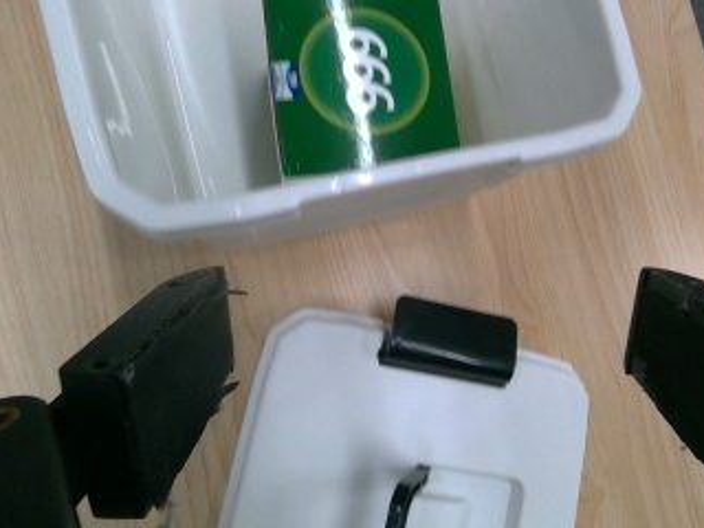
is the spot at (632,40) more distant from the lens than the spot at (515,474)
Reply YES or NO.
YES.
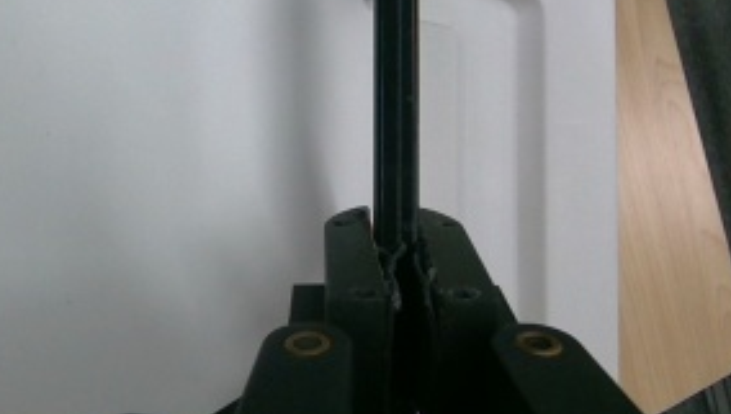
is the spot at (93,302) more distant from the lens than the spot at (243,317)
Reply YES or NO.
NO.
